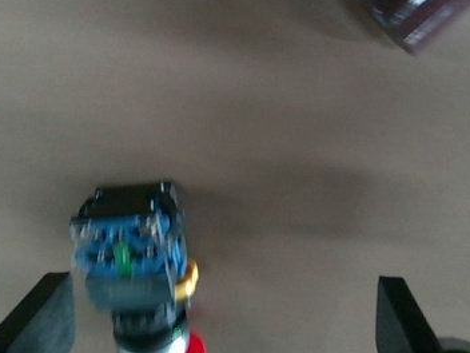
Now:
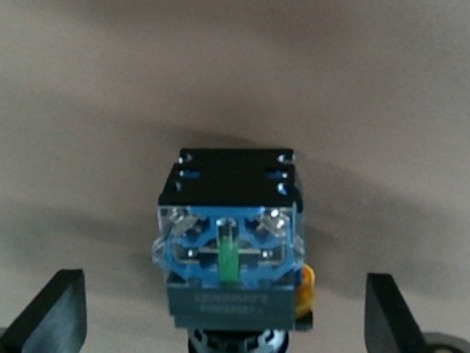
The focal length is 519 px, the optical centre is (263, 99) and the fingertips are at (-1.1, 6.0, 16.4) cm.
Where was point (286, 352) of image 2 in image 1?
[183, 323]
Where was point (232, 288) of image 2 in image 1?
[128, 279]
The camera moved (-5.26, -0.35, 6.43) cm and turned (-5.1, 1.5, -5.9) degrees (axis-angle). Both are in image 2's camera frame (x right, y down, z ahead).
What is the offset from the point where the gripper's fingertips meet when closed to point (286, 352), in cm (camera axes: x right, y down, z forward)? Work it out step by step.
In image 1: (183, 323)
Lens distortion: small
Corrected for the turn = (183, 323) rotated by (5.1, -1.5, 5.9) degrees = (152, 261)
Parallax in x = 152 - 286 = -134 px
Pixels from centre = 152 - 263 = -111 px
Depth = (focal length * move right - pixels from centre * move ahead) / parallax = (519 * (-5.26) - (-111) * 6.43) / (-134) = (-2729.94 - (-713.73)) / (-134) = -2016.21 / (-134) = 15.0 cm
Right of the camera = (x - centre x) * depth / focal length = (286 - 263) * 15.0 / 519 = 0.7 cm
Down from the camera = (y - centre y) * depth / focal length = (352 - 99) * 15.0 / 519 = 7.3 cm
Offset = (right, down, depth) - fingertips = (0.7, 7.3, 15.0) - (-1.1, 6.0, 16.4) = (1.8, 1.3, -1.4) cm
Between the fingers? maybe
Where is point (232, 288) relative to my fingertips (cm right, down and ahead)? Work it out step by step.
In image 1: (128, 279)
Lens distortion: small
Corrected for the turn = (128, 279) rotated by (5.1, -1.5, 5.9) degrees = (102, 215)
Parallax in x = 102 - 232 = -130 px
Pixels from centre = 102 - 263 = -161 px
Depth = (focal length * move right - pixels from centre * move ahead) / parallax = (519 * (-5.26) - (-161) * 6.43) / (-130) = (-2729.94 - (-1035.23)) / (-130) = -1694.71 / (-130) = 13.0 cm
Right of the camera = (x - centre x) * depth / focal length = (232 - 263) * 13.0 / 519 = -0.8 cm
Down from the camera = (y - centre y) * depth / focal length = (288 - 99) * 13.0 / 519 = 4.7 cm
Offset = (right, down, depth) - fingertips = (-0.8, 4.7, 13.0) - (-1.1, 6.0, 16.4) = (0.3, -1.3, -3.4) cm
Between the fingers? maybe
